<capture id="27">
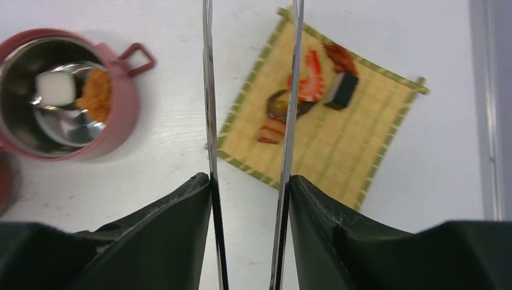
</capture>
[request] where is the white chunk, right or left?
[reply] left
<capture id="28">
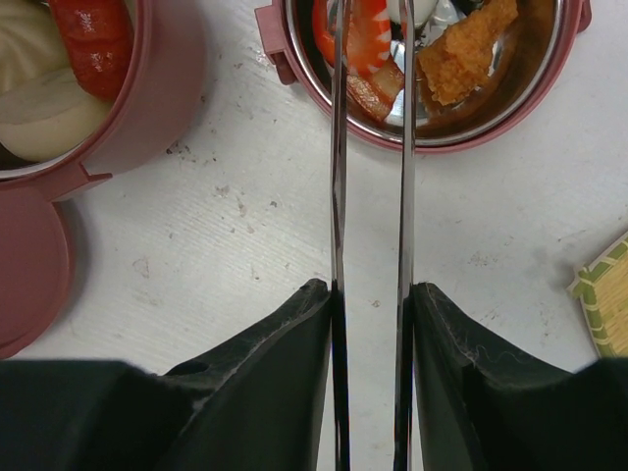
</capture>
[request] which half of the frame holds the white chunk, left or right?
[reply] left
